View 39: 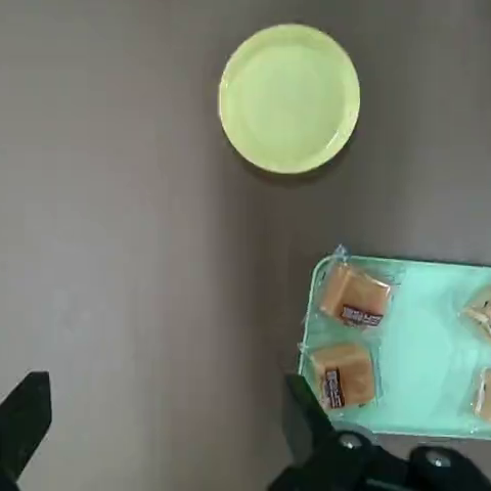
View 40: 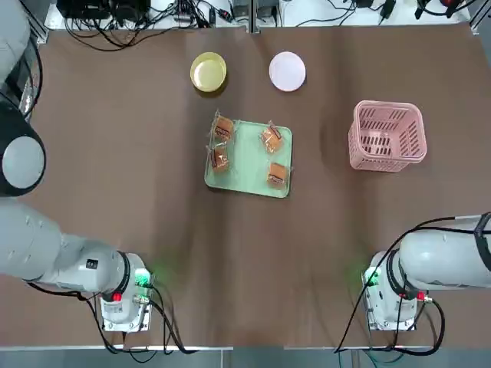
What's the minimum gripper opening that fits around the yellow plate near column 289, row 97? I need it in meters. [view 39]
0.186 m
